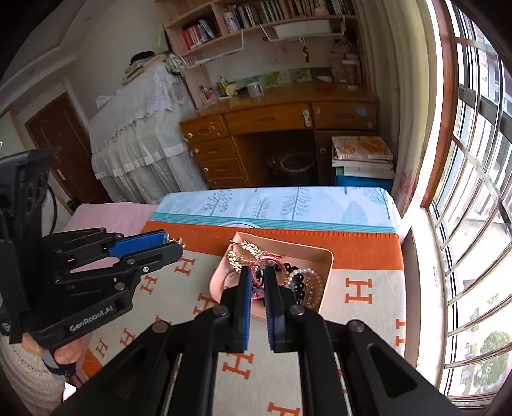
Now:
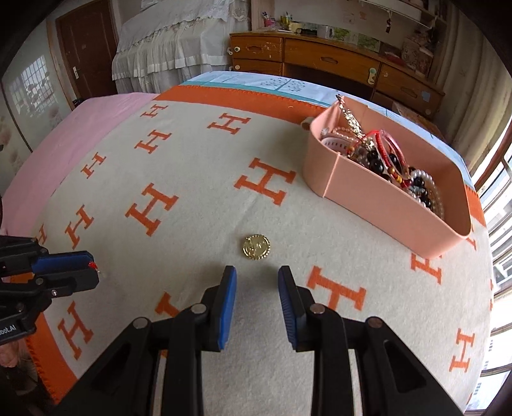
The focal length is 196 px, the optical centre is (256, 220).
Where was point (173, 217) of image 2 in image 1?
hidden
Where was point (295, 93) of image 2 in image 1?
[223, 215]
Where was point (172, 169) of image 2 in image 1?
[164, 305]
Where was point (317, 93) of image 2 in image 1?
[239, 205]
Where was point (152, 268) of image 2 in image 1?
hidden
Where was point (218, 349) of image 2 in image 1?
on the gripper
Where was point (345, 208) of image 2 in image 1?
hidden
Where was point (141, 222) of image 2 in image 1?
hidden
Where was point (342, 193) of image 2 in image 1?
hidden
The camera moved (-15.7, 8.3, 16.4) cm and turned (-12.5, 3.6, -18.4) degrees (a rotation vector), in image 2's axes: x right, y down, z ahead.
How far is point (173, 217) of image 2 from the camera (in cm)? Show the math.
Same point in image 1: hidden, so can't triangulate
Depth by eye ≈ 15.7 cm
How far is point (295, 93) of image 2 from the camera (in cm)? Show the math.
Same point in image 1: (223, 215)
Lens distortion: too large to triangulate
Depth by eye ≈ 29.1 cm
